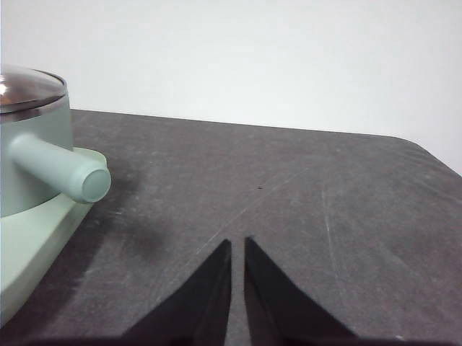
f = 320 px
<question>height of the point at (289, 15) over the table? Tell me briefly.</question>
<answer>Its height is 0.226 meters.</answer>
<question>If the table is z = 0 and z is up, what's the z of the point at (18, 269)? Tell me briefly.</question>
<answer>It's 0.054 meters up.</answer>
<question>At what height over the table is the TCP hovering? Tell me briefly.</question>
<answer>I'd estimate 0.147 meters.</answer>
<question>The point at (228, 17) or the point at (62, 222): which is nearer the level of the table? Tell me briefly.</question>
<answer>The point at (62, 222) is lower.</answer>
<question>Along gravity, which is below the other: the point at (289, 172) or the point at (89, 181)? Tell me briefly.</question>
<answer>It's the point at (289, 172).</answer>
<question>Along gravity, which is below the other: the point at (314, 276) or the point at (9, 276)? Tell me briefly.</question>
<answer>The point at (314, 276) is lower.</answer>
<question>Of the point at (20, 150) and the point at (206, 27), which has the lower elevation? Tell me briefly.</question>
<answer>It's the point at (20, 150).</answer>
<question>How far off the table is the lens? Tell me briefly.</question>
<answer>The camera is at 0.228 meters.</answer>
